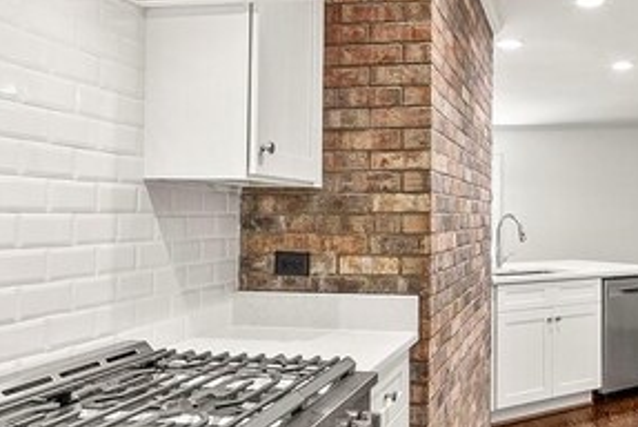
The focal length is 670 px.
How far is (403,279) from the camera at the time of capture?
208 cm

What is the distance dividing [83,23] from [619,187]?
286 inches

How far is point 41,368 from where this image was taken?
1535mm

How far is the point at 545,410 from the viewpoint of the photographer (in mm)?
4099

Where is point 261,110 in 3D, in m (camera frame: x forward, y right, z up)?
(1.82, -0.14, 0.27)

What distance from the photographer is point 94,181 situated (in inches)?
68.9

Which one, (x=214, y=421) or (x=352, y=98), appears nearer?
(x=214, y=421)

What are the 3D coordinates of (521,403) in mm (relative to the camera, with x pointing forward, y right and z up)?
(3909, 1232, -1158)

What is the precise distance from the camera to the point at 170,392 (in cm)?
139

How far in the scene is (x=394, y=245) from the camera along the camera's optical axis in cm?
209

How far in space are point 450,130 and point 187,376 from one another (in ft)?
4.33

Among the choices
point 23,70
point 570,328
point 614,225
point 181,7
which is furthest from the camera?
point 614,225

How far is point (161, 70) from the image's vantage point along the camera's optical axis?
75.2 inches

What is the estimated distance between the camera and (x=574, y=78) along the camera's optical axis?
519cm

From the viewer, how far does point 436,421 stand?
2.14 metres

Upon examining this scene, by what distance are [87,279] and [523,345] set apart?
289cm

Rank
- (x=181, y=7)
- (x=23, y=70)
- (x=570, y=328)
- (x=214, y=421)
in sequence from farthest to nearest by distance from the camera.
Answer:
(x=570, y=328)
(x=181, y=7)
(x=23, y=70)
(x=214, y=421)

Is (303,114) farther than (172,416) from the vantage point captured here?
Yes

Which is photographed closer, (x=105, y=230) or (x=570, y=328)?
(x=105, y=230)

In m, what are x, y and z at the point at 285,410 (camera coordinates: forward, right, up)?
(1.24, -0.05, -0.35)

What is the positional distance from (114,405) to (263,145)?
29.8 inches

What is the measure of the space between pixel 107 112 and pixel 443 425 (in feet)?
4.66

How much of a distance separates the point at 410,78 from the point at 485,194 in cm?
154
